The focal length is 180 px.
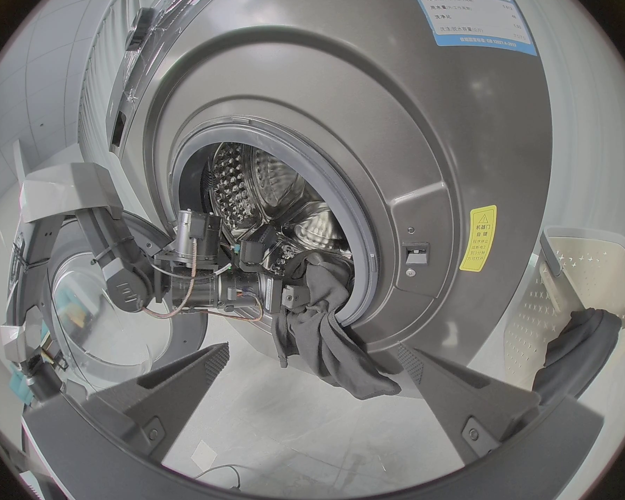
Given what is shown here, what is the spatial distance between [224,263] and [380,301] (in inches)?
7.74

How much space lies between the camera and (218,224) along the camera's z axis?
199mm

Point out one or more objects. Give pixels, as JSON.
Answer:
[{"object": "basket", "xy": [589, 280]}]

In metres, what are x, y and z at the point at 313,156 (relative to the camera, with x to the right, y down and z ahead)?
(0.001, -0.067, 0.123)

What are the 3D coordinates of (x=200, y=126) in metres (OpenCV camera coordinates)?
(-0.111, -0.125, 0.142)

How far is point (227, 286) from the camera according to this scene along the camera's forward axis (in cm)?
20.9

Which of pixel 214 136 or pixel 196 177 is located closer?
pixel 214 136

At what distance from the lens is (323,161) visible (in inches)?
4.82

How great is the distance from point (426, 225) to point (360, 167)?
0.065 metres

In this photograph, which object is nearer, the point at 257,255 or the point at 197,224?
the point at 197,224

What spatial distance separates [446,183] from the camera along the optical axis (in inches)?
3.81

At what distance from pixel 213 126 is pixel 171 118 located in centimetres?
8.6

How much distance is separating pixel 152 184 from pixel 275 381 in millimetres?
624

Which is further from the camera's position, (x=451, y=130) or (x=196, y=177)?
(x=196, y=177)

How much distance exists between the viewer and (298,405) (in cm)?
42.2

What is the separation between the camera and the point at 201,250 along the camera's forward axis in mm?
188

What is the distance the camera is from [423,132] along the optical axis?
86mm

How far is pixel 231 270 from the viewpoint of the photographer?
0.222 metres
